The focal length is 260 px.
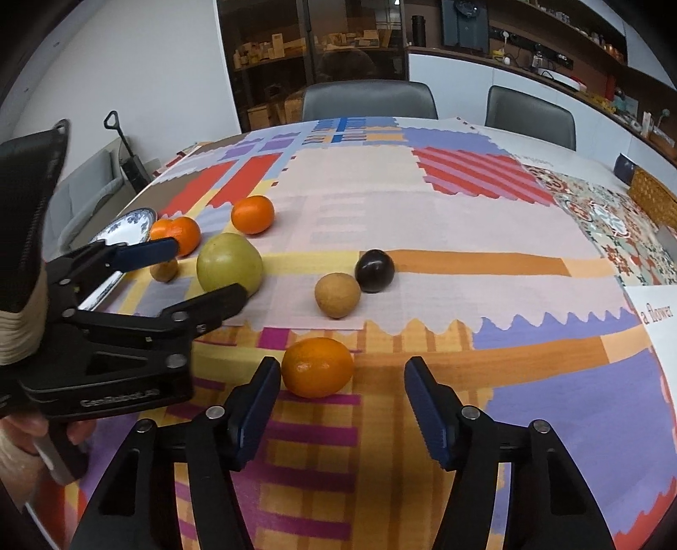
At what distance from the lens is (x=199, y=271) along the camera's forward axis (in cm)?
15.6

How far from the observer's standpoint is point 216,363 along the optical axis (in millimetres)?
145

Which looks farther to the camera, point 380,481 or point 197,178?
point 197,178

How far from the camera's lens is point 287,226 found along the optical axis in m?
0.232

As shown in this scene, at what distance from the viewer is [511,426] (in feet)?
0.218

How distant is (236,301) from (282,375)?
47mm

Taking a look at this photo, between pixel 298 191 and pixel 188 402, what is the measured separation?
0.791ft

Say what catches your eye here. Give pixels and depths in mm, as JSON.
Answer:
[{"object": "small brown fruit", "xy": [164, 270], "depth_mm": 188}]

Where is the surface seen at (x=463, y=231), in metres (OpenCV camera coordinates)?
(0.108, -0.054, 0.210)

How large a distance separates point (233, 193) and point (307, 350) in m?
0.269

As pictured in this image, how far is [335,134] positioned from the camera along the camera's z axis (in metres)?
0.443

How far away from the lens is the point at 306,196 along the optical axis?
0.883 ft

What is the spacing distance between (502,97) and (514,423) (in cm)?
94.6

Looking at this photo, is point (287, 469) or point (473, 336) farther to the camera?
point (473, 336)

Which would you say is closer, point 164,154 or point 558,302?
point 558,302

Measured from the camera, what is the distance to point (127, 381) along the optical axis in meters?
0.067

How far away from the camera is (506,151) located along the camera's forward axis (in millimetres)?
370

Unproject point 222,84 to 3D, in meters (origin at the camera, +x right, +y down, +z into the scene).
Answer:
(-0.727, -1.255, 1.081)
